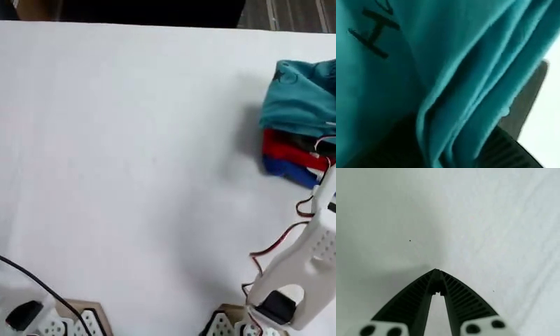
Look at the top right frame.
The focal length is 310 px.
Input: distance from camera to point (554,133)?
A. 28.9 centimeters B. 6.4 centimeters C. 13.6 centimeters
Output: A
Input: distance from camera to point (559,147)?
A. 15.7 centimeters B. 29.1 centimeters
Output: B
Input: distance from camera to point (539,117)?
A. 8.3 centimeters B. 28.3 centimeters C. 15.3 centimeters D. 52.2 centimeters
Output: B
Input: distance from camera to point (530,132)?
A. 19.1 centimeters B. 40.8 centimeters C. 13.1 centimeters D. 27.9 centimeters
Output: D
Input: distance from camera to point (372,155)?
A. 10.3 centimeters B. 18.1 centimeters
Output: A
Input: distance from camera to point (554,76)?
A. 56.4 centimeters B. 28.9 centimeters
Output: B
